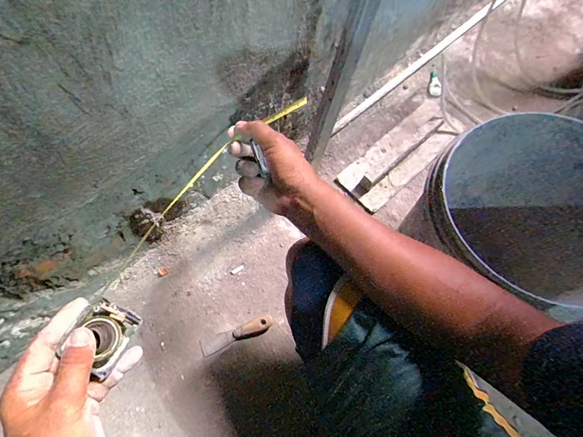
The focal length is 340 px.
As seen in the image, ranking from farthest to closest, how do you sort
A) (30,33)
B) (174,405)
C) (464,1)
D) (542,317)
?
(464,1) → (174,405) → (542,317) → (30,33)

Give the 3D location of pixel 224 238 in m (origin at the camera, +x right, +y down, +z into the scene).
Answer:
(-0.172, 0.050, 0.851)

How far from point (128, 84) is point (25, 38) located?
0.415 feet

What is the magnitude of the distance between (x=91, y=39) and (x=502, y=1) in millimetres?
1570

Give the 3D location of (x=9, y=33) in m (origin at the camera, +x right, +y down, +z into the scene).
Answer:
(-0.260, -0.171, 0.293)

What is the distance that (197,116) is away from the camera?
56.9cm

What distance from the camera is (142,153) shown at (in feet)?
1.756

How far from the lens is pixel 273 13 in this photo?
535 mm

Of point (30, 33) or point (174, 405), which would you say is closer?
point (30, 33)

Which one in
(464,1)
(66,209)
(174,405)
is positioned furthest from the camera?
(464,1)

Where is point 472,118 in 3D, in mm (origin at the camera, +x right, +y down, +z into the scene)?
(560, -313, 1105)

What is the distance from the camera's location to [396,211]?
3.090 ft

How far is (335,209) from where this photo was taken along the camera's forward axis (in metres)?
0.407

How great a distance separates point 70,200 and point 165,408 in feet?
1.586

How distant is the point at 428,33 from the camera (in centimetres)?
115.7

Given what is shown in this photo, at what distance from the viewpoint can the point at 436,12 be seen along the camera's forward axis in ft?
3.520

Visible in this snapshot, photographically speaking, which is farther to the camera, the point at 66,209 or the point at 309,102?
the point at 309,102

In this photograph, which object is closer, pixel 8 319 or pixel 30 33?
pixel 30 33

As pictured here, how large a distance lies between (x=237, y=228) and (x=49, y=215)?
1.441 ft

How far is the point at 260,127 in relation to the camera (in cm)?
42.1

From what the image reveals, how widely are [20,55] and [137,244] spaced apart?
0.519 meters

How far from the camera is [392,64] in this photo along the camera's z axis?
1.149 meters

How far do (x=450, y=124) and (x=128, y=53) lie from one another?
3.095 ft
